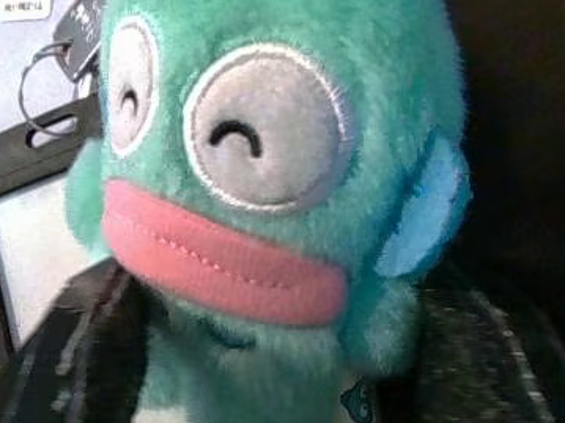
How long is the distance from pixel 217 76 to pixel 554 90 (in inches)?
2.24

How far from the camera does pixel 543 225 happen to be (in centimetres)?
10.8

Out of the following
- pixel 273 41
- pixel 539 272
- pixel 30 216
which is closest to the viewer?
pixel 273 41

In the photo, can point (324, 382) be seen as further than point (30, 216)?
No

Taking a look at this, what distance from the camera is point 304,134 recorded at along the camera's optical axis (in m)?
0.08

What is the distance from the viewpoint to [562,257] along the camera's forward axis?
0.11 meters

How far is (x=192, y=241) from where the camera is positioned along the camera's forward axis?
88mm

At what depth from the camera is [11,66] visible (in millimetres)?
155

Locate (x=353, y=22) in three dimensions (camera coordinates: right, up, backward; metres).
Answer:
(0.008, 0.023, -0.079)

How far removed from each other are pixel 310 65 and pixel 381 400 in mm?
64

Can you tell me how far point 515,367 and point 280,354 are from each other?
0.03 meters

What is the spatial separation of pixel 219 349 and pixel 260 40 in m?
0.04

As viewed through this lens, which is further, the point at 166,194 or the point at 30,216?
the point at 30,216

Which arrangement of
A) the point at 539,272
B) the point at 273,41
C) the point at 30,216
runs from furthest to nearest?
the point at 30,216
the point at 539,272
the point at 273,41

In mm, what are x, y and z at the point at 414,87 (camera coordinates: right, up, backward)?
(16, 16, -83)

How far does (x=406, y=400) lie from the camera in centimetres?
11.1

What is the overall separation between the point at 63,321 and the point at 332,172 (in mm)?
40

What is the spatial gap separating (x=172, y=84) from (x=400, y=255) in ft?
0.12

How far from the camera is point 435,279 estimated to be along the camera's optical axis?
0.300ft

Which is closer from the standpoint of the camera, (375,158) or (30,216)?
(375,158)

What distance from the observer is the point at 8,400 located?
71 millimetres

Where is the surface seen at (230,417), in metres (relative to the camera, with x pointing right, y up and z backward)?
(-0.008, -0.030, -0.094)

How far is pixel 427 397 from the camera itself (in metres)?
0.09
